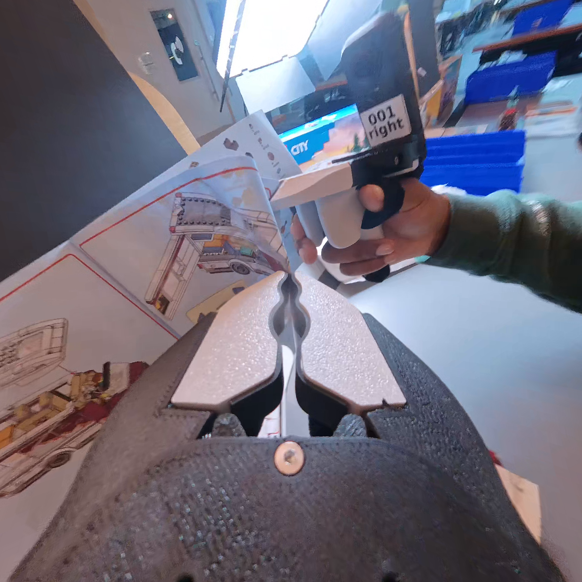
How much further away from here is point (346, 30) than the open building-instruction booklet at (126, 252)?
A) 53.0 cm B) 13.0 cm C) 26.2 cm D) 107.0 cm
C
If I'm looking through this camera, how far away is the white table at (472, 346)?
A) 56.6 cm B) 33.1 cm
B
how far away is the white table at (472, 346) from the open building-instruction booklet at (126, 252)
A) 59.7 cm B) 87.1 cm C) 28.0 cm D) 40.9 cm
D
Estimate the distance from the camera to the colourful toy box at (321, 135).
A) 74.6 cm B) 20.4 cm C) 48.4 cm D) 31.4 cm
C
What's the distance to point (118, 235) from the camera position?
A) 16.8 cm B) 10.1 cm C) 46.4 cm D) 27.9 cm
A
